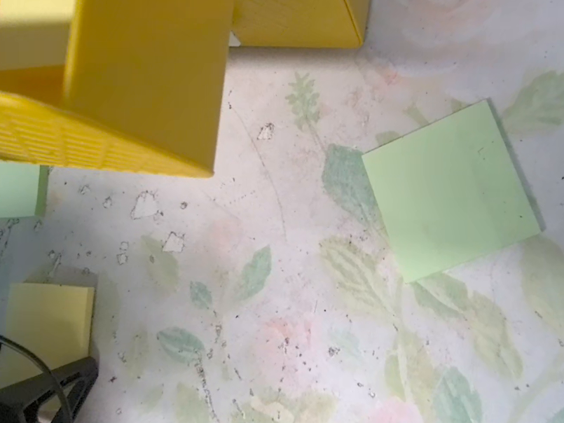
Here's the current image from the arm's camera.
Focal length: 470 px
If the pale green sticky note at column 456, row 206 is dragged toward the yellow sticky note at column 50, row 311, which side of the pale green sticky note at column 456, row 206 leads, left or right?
left

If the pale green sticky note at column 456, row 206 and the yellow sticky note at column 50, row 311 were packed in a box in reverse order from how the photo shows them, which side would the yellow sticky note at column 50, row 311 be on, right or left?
right

